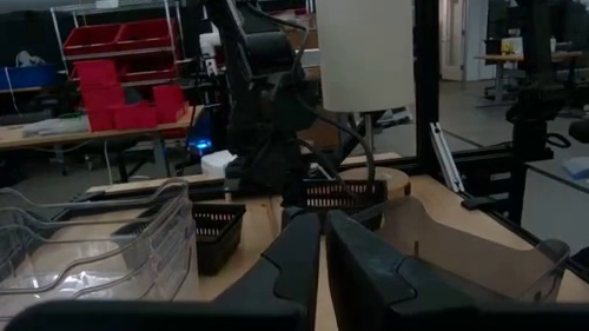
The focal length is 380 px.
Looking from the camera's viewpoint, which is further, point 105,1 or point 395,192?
point 105,1

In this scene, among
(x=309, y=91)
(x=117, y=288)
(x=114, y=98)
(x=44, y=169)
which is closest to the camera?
(x=117, y=288)

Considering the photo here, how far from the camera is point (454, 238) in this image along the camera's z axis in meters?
0.47

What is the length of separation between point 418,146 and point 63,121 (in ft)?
8.44

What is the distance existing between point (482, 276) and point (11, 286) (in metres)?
0.59

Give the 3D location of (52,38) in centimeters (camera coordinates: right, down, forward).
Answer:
(-281.0, -147.5, 436.9)

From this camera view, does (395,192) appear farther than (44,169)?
No

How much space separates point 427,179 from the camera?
2.588 ft

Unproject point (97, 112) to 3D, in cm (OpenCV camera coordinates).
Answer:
(-113.5, -30.4, 217.7)

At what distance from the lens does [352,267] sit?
0.256ft

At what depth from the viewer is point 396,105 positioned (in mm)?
633

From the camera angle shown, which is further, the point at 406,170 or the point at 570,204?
the point at 570,204

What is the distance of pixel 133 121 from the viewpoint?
221.1cm

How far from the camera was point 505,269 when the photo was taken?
0.43m

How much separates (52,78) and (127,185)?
3.41m

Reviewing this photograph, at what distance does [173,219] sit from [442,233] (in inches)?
12.98

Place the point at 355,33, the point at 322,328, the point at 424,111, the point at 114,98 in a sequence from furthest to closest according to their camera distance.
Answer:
the point at 114,98 → the point at 424,111 → the point at 355,33 → the point at 322,328

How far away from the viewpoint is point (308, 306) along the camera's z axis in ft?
0.20

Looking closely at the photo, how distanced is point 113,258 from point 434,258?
0.39 m

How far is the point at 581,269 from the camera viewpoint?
432 mm

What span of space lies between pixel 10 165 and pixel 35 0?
2149 mm

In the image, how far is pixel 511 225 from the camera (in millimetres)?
570

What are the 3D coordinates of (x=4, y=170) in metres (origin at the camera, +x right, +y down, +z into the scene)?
(-2.672, 0.044, 3.459)
